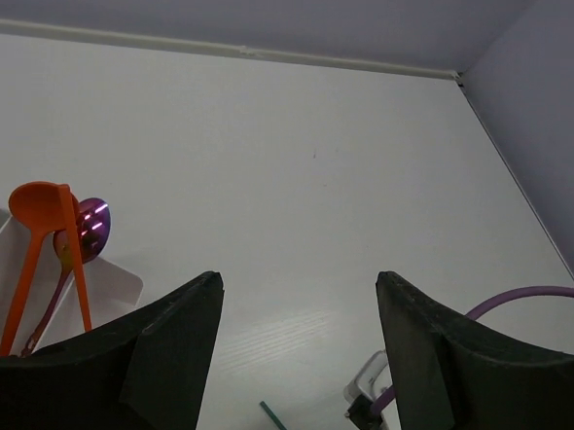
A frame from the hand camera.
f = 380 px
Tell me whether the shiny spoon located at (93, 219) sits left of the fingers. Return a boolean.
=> True
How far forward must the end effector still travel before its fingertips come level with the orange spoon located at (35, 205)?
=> 9.6 centimetres.
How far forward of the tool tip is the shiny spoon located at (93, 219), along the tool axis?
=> 10.6 centimetres.
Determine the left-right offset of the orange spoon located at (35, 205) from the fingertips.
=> 18.4 centimetres to the left.
